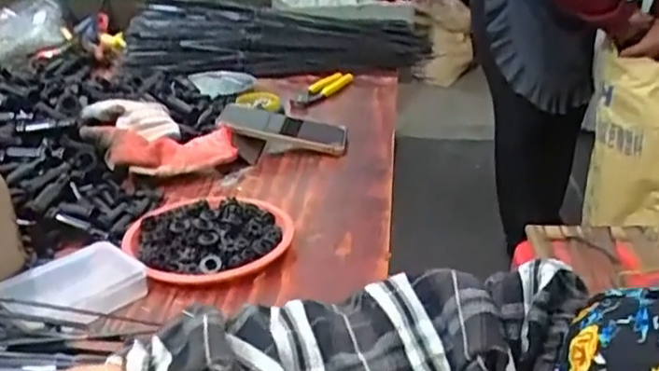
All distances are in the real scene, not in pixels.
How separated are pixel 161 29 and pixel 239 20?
144 millimetres

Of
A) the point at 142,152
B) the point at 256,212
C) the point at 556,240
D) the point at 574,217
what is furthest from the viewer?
the point at 574,217

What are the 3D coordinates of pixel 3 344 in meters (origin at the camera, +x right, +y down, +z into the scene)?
(-0.237, 0.116, 0.491)

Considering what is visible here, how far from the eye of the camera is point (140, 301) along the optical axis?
573mm

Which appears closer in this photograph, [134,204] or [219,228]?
[219,228]

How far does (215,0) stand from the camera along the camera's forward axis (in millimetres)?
1268

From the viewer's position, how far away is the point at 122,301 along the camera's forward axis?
576 mm

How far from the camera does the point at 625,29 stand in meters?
1.409

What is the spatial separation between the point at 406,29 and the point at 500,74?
14.17 inches

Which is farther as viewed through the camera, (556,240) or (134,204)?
(556,240)

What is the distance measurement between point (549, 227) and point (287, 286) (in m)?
0.703

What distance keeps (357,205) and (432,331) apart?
1.302 ft

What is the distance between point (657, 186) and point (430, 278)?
1473mm

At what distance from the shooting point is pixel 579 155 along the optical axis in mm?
2087

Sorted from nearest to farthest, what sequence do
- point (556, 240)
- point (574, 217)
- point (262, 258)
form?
point (262, 258) < point (556, 240) < point (574, 217)

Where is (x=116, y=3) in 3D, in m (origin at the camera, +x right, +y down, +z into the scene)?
(-0.435, -0.372, 1.375)

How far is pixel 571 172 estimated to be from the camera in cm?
216.4

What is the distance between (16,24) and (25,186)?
0.897 m

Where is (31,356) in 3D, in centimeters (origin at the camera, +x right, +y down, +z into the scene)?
(-21.3, 12.3, 48.3)

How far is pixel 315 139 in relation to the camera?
0.848 metres

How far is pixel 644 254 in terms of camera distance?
1211 mm

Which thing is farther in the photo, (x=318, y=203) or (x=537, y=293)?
(x=318, y=203)

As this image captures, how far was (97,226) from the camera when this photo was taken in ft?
2.176
